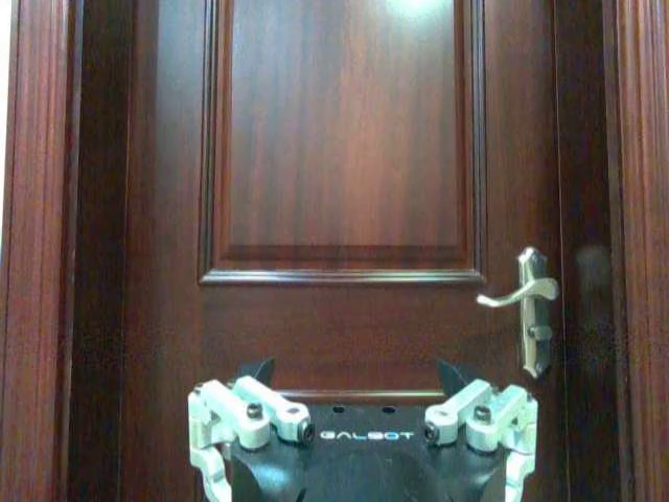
**Question:** Estimate how far from the lens the silver lever handle seen at (x=528, y=303) is. (Unit: millimeters)
**Answer:** Around 518 mm

**Question:** What's the depth to the surface at (x=344, y=226)? (Unit: millimeters)
**Answer:** Around 532 mm

**Question:** How far away does the surface at (x=111, y=418) sit from the point where this was shot? (Unit: millimeters)
**Answer:** Around 483 mm

**Question:** Length of the straight line joining the silver lever handle seen at (x=528, y=303) and the surface at (x=620, y=253)? (Unit: millimeters)
**Answer:** Around 125 mm

**Question:** How far is the surface at (x=344, y=226) from the surface at (x=233, y=130)? (Unit: millimeters)
**Answer:** Around 210 mm

**Question:** Checking: how far is the surface at (x=233, y=130) from my camera right now? (Unit: millimeters)
**Answer:** Around 535 mm

**Question:** What's the depth to the surface at (x=614, y=179)? (Unit: millimeters)
**Answer:** Around 446 mm

